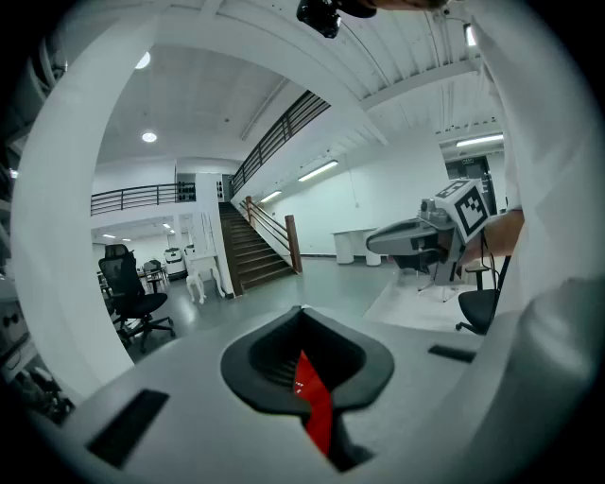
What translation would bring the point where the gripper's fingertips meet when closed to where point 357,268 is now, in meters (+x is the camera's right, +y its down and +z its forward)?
(1.122, 0.529, 2.606)

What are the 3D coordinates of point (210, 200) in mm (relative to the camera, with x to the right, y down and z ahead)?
(-1672, -719, 2334)

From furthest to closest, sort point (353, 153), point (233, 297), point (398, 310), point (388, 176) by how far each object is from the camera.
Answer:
point (353, 153)
point (388, 176)
point (233, 297)
point (398, 310)

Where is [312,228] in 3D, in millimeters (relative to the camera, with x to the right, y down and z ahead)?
(344, -354, 4343)

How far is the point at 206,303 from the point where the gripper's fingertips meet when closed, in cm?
235.6

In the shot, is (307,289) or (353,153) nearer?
(307,289)

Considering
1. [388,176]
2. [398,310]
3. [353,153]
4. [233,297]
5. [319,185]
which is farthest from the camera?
[319,185]

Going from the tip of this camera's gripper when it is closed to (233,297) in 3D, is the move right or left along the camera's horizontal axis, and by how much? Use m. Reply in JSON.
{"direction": "left", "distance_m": 1.042}

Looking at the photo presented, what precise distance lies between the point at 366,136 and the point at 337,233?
2.152 m

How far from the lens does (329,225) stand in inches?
152.97

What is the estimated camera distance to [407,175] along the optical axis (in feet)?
7.533

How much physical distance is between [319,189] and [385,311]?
3.472 metres

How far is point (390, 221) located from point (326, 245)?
1850 mm

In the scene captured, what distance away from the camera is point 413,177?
2.225 m

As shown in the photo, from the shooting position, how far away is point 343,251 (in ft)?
10.371

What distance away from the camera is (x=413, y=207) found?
2332mm

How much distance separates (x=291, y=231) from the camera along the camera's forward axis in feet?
9.310

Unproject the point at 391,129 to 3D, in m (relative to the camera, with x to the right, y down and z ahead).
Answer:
(1.718, -2.105, 2.035)

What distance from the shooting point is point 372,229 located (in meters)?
2.629

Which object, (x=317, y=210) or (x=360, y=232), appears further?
(x=317, y=210)

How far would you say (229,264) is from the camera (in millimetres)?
2183

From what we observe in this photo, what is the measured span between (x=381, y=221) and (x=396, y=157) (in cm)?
140.0

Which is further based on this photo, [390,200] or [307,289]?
[390,200]

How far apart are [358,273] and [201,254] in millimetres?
2746

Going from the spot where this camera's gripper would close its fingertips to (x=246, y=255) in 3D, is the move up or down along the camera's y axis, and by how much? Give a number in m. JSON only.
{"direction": "down", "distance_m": 0.292}

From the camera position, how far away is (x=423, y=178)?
6.904ft

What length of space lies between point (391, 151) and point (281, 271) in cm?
342.0
